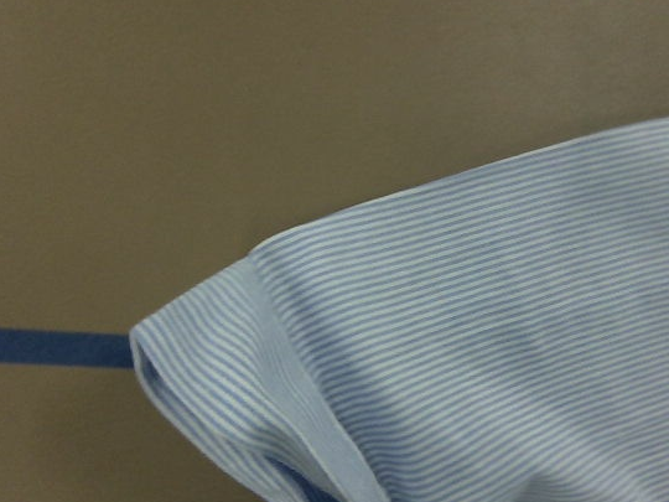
From this vantage point, how far off is the spot at pixel (395, 480) (meters)? Return JSON.
=> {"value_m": 0.178}
The spot at pixel (429, 60) is how far from the camera (meters)? Return JSON.
=> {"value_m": 0.205}
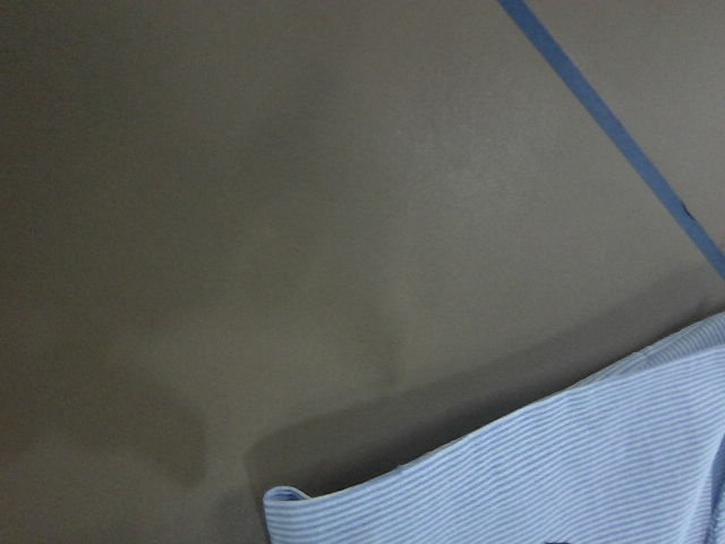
From this vantage point, how far off is the spot at pixel (193, 95) (meters)? Return JSON.
=> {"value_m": 0.162}
The spot at pixel (390, 493) is how far from the camera (meters)? Return JSON.
=> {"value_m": 0.172}
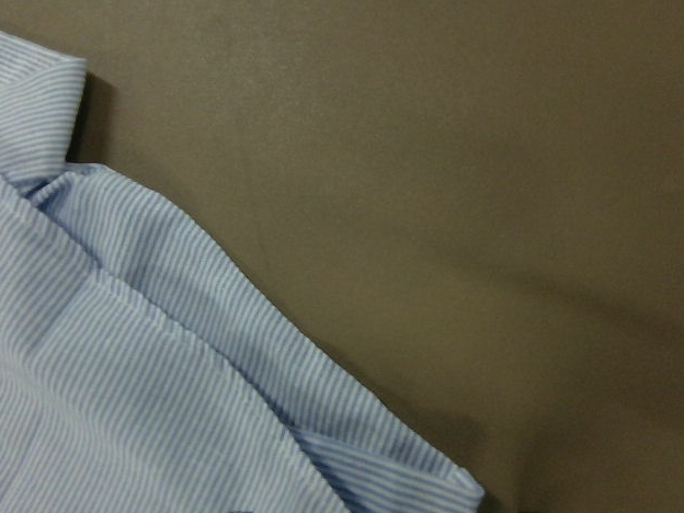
From this vantage point, how far off is the spot at pixel (34, 283) (meters)? Return JSON.
=> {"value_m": 0.177}
The spot at pixel (532, 106) is how far from the camera (meters)? Return JSON.
=> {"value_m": 0.156}
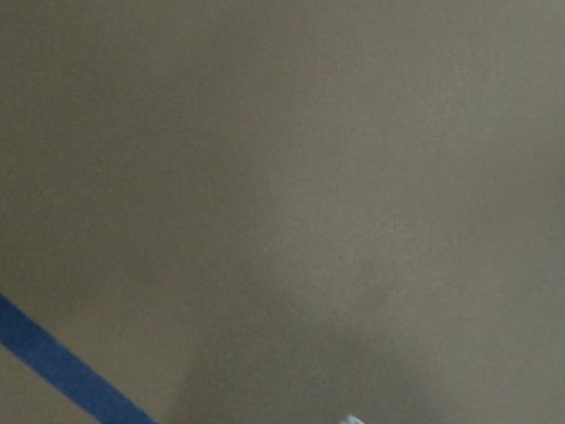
From this vantage point, how far off is the spot at pixel (31, 283) (meters)? Return JSON.
=> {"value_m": 0.194}
The spot at pixel (126, 194) is how far from the camera (meters)? Return JSON.
=> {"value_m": 0.210}
